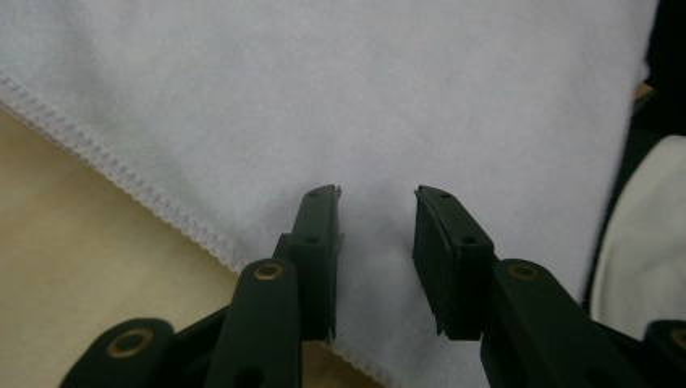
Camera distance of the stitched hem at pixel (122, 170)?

~11 centimetres.

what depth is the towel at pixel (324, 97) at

~17 centimetres.

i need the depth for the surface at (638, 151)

~25 centimetres.

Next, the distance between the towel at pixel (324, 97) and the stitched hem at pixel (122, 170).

~9 centimetres.

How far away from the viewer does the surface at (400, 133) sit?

~17 centimetres.

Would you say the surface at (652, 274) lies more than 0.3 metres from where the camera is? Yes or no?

No.

